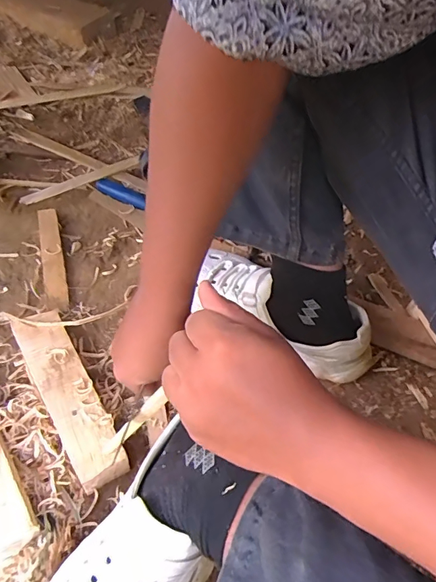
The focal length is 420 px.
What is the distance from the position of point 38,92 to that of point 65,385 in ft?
2.161

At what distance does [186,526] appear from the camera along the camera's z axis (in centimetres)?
32.1

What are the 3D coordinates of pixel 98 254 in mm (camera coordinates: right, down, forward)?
(-185, -57, 650)

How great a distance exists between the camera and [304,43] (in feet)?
0.783

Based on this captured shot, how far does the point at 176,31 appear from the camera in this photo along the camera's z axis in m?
0.254

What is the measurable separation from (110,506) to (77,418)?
9.7 centimetres

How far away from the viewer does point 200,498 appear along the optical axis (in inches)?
12.77

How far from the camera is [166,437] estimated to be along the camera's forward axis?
0.402 m

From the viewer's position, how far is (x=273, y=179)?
0.420m

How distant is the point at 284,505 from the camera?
29.6 cm

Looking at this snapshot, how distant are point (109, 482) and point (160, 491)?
0.139 metres

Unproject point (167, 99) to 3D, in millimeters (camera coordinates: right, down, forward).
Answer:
(-33, -123, 271)

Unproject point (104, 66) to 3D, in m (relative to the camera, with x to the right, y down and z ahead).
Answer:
(-0.257, -0.510, 0.957)

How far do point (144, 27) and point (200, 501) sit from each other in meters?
1.169

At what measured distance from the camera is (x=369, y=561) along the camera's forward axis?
0.824ft

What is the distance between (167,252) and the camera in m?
0.313

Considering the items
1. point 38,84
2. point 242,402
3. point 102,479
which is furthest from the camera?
point 38,84

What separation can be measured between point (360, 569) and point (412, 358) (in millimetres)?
370

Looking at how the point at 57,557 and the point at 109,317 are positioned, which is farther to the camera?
the point at 109,317

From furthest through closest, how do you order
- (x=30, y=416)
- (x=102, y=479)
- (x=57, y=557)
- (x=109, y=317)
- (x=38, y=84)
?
(x=38, y=84) → (x=109, y=317) → (x=30, y=416) → (x=102, y=479) → (x=57, y=557)

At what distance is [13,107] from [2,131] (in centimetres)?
7.7

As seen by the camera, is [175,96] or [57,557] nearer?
[175,96]

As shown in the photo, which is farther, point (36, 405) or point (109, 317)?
point (109, 317)
